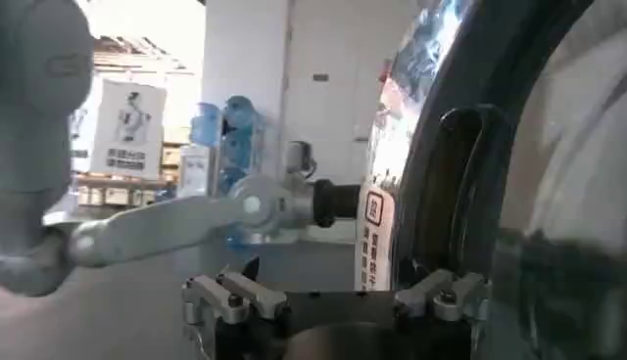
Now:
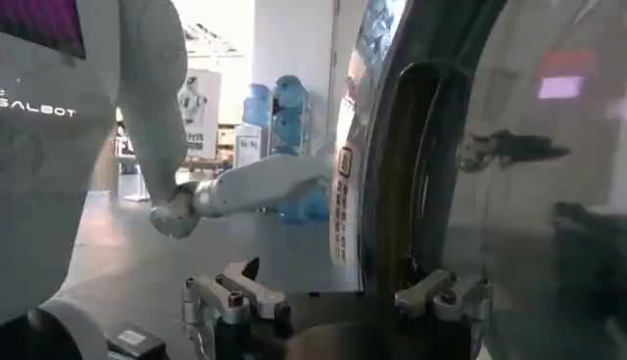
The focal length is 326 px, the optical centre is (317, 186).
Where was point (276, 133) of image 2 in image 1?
[225, 154]
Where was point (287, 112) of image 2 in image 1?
[237, 132]
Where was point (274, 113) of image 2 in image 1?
[224, 134]
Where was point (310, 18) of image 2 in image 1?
[262, 41]
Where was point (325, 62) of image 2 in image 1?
[277, 85]
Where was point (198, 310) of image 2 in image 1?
on the gripper
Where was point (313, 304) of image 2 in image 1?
on the gripper
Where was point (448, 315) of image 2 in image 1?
on the gripper
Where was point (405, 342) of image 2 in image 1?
on the gripper
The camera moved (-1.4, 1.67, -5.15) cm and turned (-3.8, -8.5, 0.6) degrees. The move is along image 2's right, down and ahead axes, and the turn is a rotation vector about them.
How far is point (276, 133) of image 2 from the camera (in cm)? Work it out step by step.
In image 1: (225, 154)
Lens distortion: small
Without the rotation = (225, 154) rotated by (3.8, 8.5, -0.6) degrees = (275, 134)
Parallax in x = 275 - 276 = -1 px, too small to triangulate
Depth ≈ 390.0 cm
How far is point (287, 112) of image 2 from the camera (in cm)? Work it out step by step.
In image 1: (237, 132)
Lens distortion: small
Without the rotation = (237, 132) rotated by (3.8, 8.5, -0.6) degrees = (285, 112)
Parallax in x = 285 - 287 = -2 px, too small to triangulate
Depth ≈ 387.3 cm
